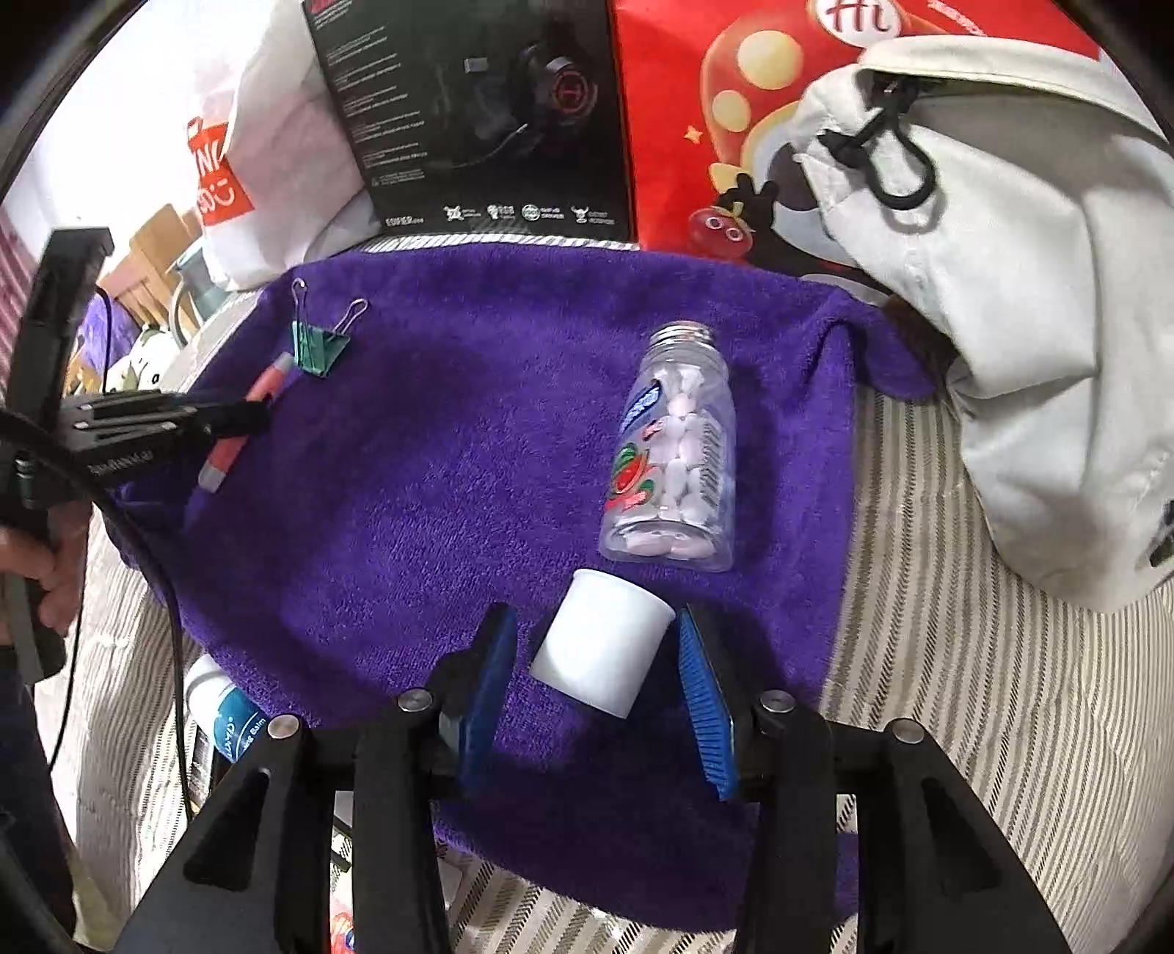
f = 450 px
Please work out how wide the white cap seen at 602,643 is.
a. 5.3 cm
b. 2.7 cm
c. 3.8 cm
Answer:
b
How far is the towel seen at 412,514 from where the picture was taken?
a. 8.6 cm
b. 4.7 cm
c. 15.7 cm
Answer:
c
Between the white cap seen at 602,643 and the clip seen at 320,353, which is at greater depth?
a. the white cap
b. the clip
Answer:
b
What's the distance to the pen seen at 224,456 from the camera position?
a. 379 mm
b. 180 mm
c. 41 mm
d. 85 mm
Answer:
b
